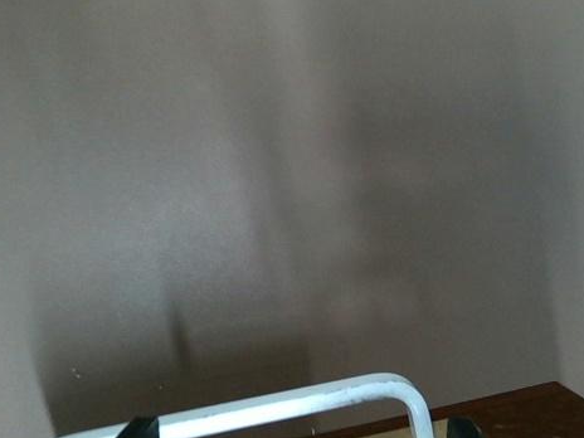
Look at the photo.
How far is the spot at pixel x=118, y=96 from the spot at pixel x=225, y=116? Give it in centimeters. Digits only.
6.8
For this image, determine the depth of the spot at pixel x=27, y=254. Give it in centimeters. Digits only.
33.1
The spot at pixel x=280, y=191 from the spot at pixel x=159, y=91, distance? Give it in centimeters. Digits only.
10.0
